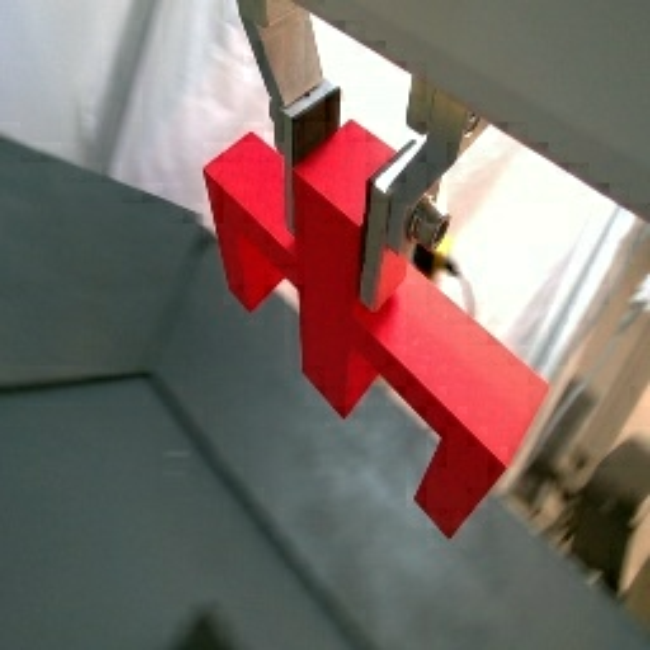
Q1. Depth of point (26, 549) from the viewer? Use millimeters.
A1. The range from the camera to point (26, 549) is 307 millimeters.

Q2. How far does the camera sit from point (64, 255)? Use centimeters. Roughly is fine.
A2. Point (64, 255) is at a depth of 47 centimeters.

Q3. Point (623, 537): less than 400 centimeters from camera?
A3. Yes.

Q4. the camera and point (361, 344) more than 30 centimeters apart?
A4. No.

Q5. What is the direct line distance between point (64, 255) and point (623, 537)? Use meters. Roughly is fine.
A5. Taking depth into account, point (64, 255) and point (623, 537) are 2.36 meters apart.

